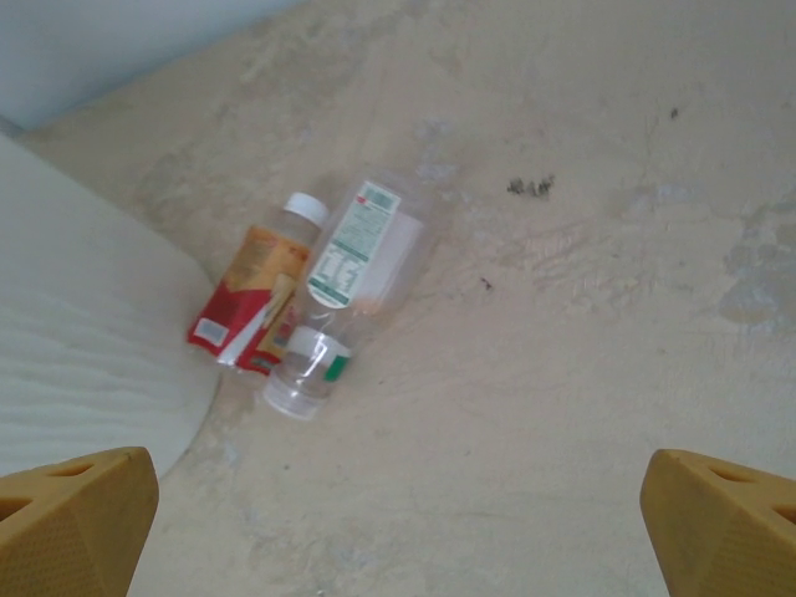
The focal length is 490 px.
The correct sideways move for the gripper to line up with the white-green label seen at (338, 273) is to the left.
To get to the spot where the bottle seen at (377, 241) is, the white-green label seen at (338, 273) should go, by the camera's axes, 0.023 m to the right, 0.018 m up and 0.004 m back.
